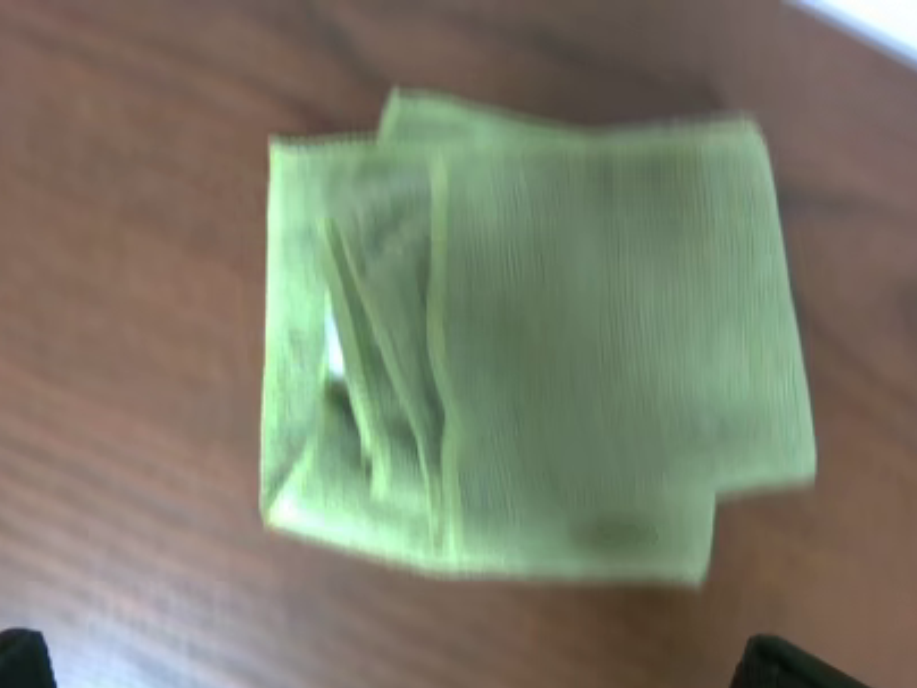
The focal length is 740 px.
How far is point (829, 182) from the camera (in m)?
0.307
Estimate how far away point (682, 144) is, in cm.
24.3
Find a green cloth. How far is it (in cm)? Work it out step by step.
Pixel: (539, 262)
Endpoints: (269, 328), (798, 345)
Size in pixels = √((798 - 269)² + (345 - 328)²) = 529 px
Actual size ≈ 17.8 cm
Depth = focal length × actual size / size in pixels = 740 × 17.8 / 529 = 24.9 cm
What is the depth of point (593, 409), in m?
0.237
